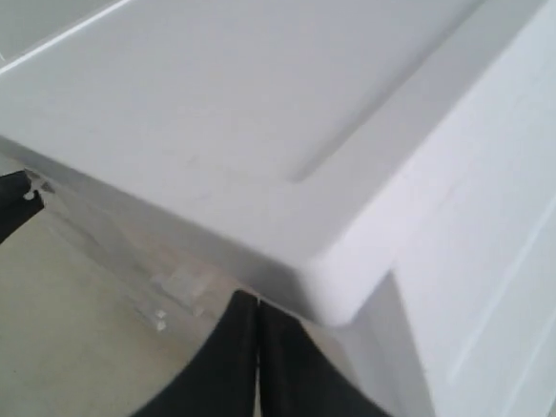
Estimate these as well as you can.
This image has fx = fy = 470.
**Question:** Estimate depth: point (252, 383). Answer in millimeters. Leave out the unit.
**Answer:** 84

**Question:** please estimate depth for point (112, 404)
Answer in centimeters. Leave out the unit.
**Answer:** 39.6

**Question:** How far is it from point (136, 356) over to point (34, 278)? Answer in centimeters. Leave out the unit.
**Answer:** 23.9

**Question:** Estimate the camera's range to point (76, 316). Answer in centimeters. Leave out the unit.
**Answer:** 50.4

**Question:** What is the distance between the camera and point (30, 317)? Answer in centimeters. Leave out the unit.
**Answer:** 52.8

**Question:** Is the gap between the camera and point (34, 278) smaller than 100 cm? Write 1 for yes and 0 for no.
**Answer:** 1

